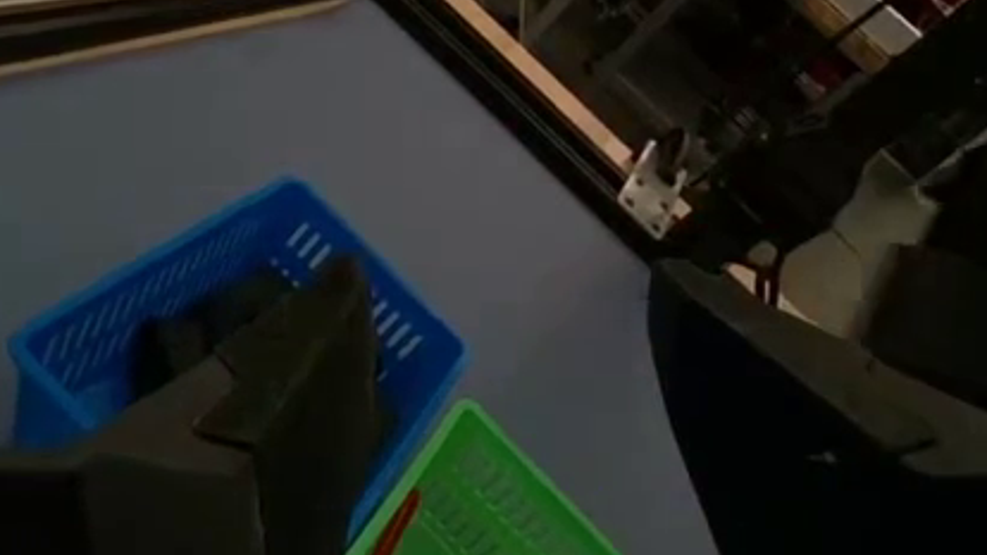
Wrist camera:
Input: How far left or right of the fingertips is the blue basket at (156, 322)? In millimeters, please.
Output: 120 millimeters left
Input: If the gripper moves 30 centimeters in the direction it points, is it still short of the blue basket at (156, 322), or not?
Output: no
